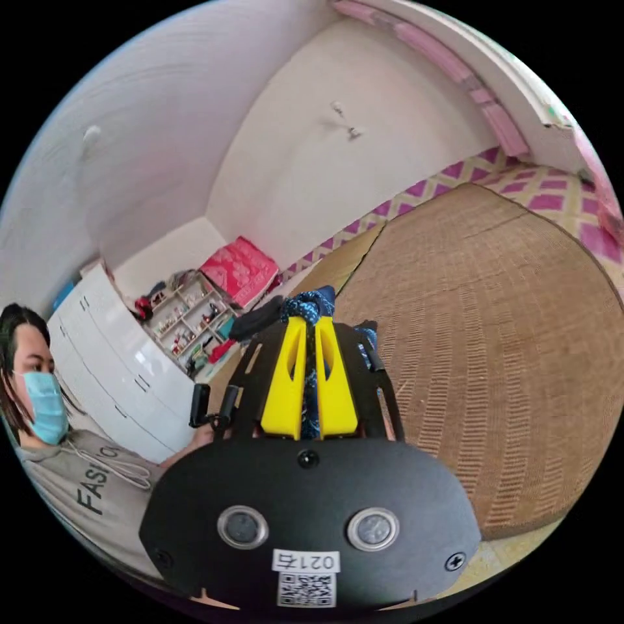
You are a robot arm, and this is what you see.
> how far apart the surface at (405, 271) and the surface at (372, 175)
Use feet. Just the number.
4
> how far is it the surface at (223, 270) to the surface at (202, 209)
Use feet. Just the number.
4
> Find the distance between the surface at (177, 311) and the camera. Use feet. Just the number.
7
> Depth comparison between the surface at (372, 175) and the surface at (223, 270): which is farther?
surface at (223, 270)
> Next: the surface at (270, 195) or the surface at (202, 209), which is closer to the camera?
surface at (270, 195)
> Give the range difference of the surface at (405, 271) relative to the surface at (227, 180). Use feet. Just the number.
-5
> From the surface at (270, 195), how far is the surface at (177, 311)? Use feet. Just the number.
7
